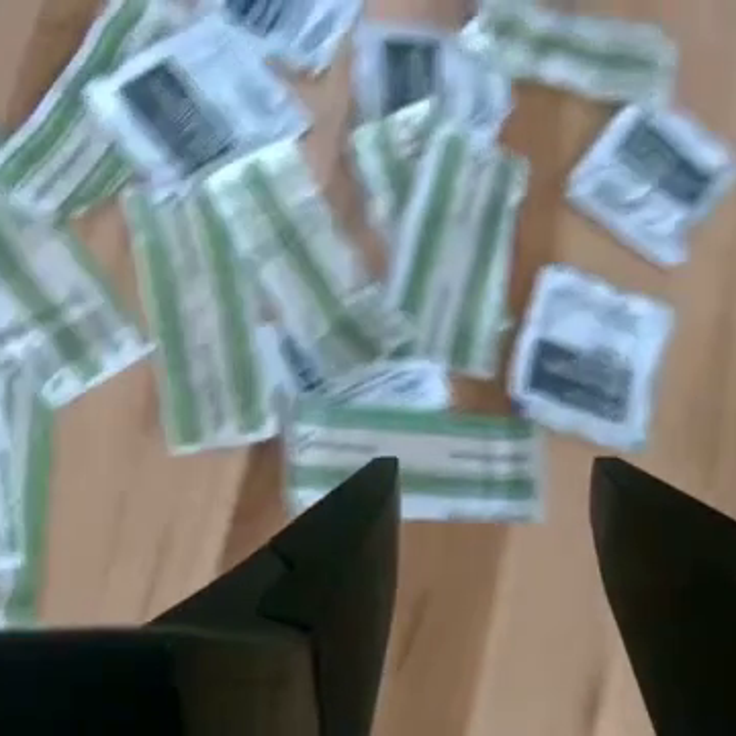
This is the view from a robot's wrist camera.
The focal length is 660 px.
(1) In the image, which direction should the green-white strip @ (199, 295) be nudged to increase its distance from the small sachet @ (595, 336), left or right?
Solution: left
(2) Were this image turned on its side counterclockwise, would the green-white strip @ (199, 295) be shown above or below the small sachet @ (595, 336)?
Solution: below
